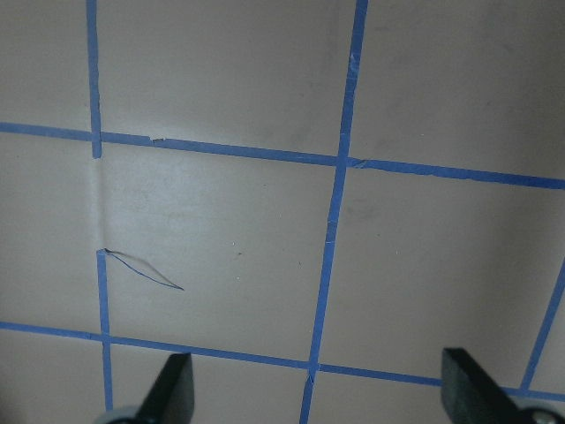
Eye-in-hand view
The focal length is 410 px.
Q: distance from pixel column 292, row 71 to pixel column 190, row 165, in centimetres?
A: Estimated: 13.5 cm.
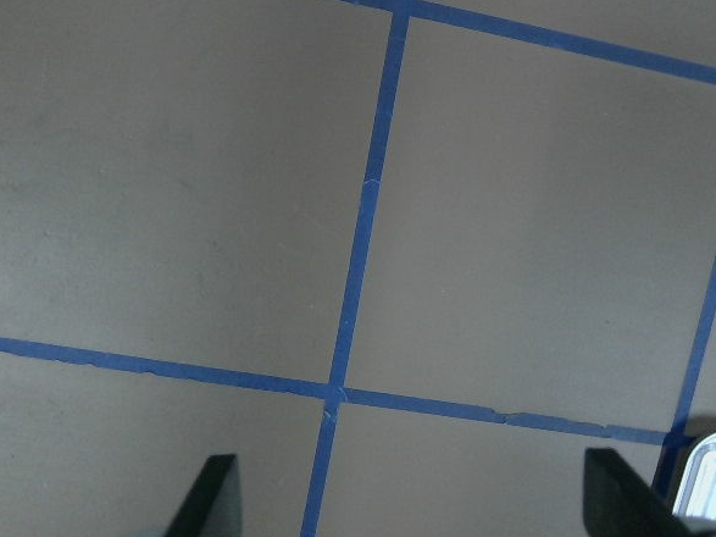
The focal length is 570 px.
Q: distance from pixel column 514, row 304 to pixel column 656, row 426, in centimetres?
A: Estimated: 13.8 cm.
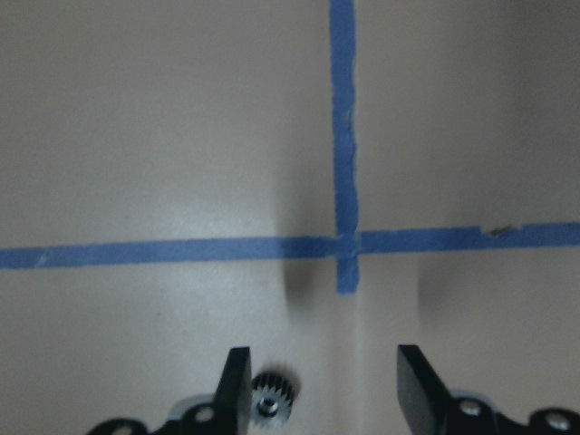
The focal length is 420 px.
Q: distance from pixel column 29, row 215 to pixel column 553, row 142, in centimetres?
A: Estimated: 22.6 cm.
